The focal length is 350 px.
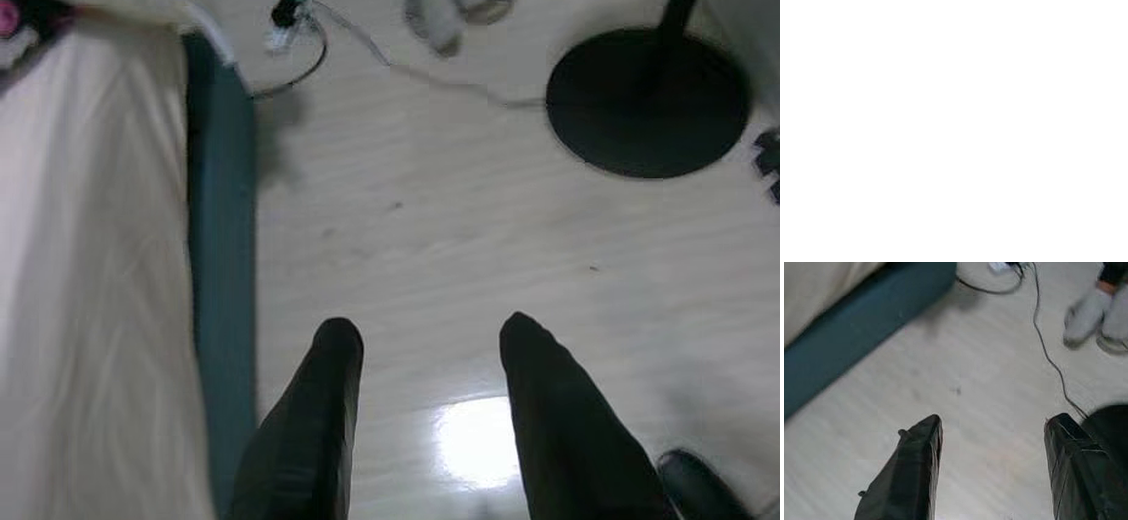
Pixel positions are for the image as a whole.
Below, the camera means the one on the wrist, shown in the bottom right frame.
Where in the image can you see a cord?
(1044,349)

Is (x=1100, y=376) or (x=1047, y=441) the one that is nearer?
(x=1047, y=441)

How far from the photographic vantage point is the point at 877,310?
924 millimetres

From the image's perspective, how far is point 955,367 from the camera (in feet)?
3.20

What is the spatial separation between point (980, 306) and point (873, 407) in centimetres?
46.6

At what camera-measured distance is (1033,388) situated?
945 millimetres

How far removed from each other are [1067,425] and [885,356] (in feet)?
3.05

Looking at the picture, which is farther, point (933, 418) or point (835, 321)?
point (835, 321)

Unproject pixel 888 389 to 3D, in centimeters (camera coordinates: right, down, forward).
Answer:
(-18.2, -0.4, 93.5)

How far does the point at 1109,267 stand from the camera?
0.99 metres

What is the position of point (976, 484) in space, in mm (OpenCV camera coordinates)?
(49, 218, 807)

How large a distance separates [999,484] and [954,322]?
50.5 centimetres

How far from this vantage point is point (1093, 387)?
3.126 feet

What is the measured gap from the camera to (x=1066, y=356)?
100.3 centimetres

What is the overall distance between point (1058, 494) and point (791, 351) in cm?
78.0

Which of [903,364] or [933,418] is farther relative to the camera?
[903,364]

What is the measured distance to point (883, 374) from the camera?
0.96m

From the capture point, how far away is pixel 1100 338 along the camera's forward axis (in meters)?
1.05
